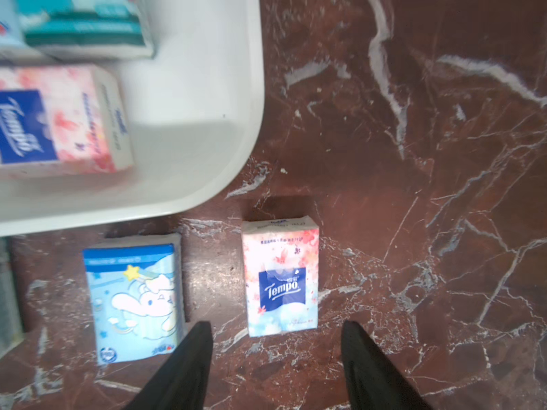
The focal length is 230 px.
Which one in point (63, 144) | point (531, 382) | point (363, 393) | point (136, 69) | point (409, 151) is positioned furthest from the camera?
point (531, 382)

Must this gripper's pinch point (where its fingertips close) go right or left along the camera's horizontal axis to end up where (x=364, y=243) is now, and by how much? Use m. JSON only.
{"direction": "right", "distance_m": 0.077}

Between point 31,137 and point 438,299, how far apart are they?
32.3cm

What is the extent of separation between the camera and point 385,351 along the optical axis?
0.223 metres

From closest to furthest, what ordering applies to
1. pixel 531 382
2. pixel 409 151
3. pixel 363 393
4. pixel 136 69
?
pixel 363 393 < pixel 136 69 < pixel 409 151 < pixel 531 382

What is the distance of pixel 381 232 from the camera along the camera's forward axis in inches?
7.80

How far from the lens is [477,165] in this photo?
0.658 ft

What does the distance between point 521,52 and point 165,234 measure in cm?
31.8

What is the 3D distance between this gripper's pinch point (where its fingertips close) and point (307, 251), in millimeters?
70

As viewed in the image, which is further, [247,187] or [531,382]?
[531,382]

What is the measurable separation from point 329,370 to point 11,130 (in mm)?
276

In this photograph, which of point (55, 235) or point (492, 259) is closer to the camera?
point (55, 235)

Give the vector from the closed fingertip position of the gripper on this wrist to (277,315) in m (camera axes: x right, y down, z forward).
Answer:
(0.001, 0.025, 0.072)

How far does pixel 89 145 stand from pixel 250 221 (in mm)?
103

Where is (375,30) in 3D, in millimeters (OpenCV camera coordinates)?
(74, -119, 166)

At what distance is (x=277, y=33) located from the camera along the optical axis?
15.6cm

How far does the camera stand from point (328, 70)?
16.6cm

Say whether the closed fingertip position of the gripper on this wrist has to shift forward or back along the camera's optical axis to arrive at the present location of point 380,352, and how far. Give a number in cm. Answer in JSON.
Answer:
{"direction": "back", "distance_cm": 2.1}

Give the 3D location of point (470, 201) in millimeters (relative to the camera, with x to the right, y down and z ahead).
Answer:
(179, -3, 206)

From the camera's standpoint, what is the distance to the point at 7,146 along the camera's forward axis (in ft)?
0.386

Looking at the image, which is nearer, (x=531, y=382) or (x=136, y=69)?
(x=136, y=69)

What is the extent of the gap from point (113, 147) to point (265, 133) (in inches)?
3.73

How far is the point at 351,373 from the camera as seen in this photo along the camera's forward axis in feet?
0.283

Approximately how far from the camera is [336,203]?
0.187 meters

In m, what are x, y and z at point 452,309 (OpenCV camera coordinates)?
(0.177, 0.096, 0.227)

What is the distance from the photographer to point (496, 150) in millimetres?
201

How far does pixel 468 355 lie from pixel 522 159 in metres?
0.190
